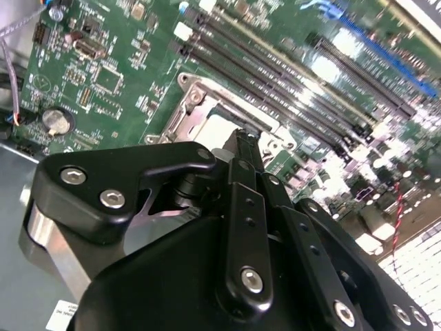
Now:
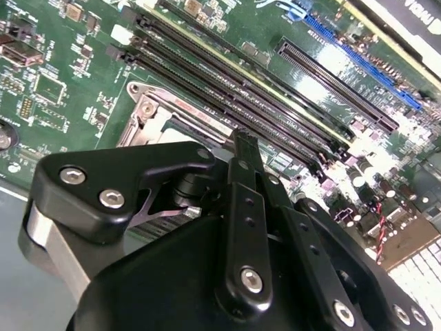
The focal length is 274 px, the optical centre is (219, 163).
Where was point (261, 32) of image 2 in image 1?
[299, 30]
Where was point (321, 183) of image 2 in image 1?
[346, 163]
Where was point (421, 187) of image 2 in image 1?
[434, 168]
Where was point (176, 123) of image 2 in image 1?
[219, 110]
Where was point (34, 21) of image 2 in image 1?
[101, 19]
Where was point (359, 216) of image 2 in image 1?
[378, 195]
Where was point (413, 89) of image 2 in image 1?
[433, 78]
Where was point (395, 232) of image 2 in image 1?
[410, 209]
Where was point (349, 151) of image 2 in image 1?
[372, 134]
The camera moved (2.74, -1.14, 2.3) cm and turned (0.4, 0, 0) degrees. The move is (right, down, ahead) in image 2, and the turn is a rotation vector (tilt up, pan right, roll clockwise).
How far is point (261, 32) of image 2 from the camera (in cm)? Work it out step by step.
In image 1: (299, 30)
Lens distortion: small
With the camera's turn undone = (299, 30) rotated by (-0.4, 0, 0) degrees = (299, 32)
Shift in x = 299 − 261 = 38 px
Pixels from centre = 299 − 219 = 80 px
Depth = (focal length × move right − pixels from centre × move ahead) ÷ shift = (274 × 2.74 − 80 × 2.3) ÷ 38 = (750.76 − 184) ÷ 38 = 566.76 ÷ 38 = 14.9 cm
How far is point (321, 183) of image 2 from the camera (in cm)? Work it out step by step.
In image 1: (346, 163)
Lens distortion: small
With the camera's turn undone = (346, 163) rotated by (-0.4, 0, 0) degrees = (346, 165)
Shift in x = 346 − 321 = 25 px
Pixels from centre = 346 − 219 = 127 px
Depth = (focal length × move right − pixels from centre × move ahead) ÷ shift = (274 × 2.74 − 127 × 2.3) ÷ 25 = (750.76 − 292.1) ÷ 25 = 458.66 ÷ 25 = 18.3 cm
